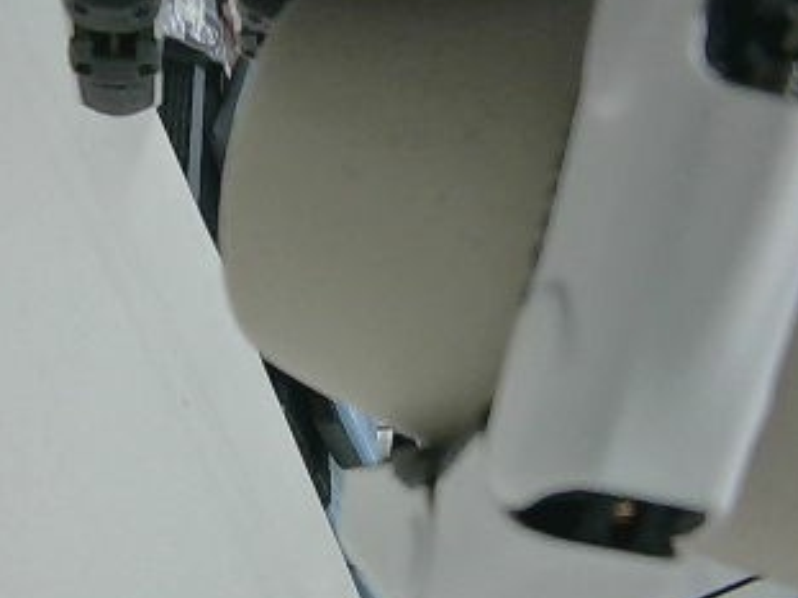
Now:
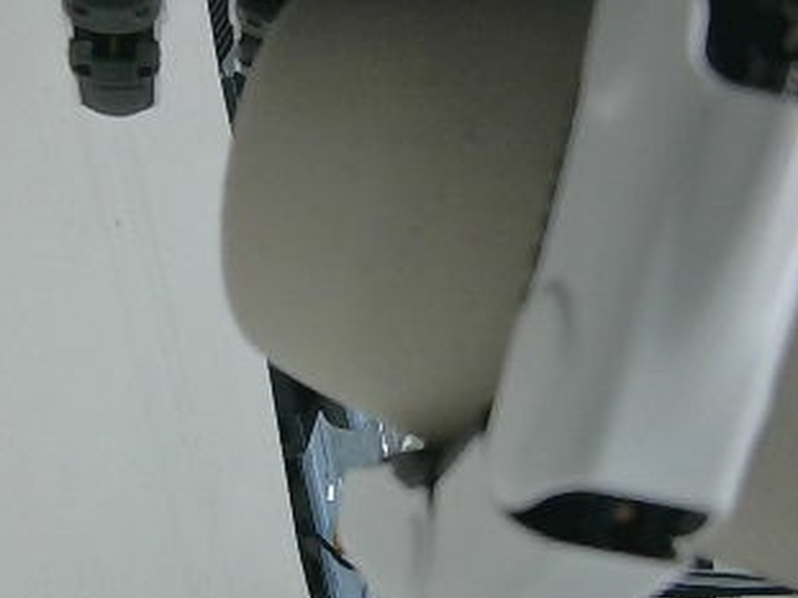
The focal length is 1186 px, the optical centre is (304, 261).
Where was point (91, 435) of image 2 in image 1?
[78, 247]
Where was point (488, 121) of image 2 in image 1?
moved
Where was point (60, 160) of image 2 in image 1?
out of view
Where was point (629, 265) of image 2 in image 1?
moved
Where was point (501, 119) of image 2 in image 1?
moved
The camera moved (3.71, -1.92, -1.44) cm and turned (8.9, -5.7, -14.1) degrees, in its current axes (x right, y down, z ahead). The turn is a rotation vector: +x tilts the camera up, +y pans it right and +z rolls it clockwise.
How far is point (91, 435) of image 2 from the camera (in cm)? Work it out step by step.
In image 1: (78, 247)
Lens distortion: small
Without the rotation = (78, 247) rotated by (-8.9, 5.7, 14.1) degrees = (184, 389)
Parallax in x = 184 - 91 = 93 px
Pixels from centre = 184 - 304 = -120 px
Depth = (focal length * move right - pixels from centre * move ahead) / parallax = (1186 * 3.71 - (-120) * (-1.44)) / 93 = (4400.06 - 172.8) / 93 = 4227.26 / 93 = 45.5 cm
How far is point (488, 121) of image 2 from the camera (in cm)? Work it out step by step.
In image 1: it moved, so can't triangulate
Estimated depth: about 11.0 cm
